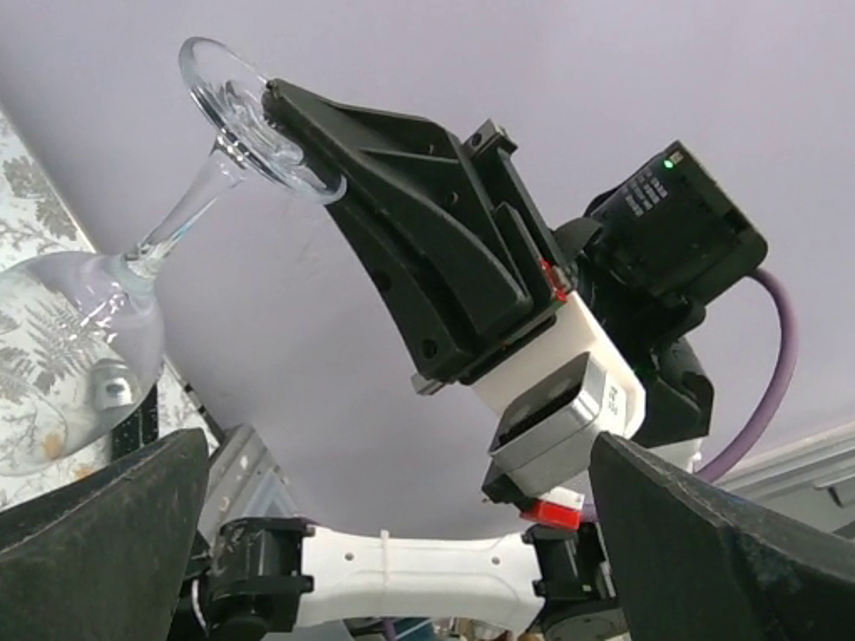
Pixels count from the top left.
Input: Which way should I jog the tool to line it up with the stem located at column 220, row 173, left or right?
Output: Left
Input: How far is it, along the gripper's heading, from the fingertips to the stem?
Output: 4.5 inches
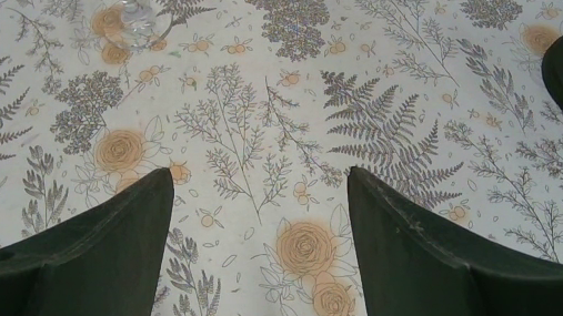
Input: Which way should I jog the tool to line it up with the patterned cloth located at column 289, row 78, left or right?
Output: Right
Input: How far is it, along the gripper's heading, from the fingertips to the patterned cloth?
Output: 8.2 inches
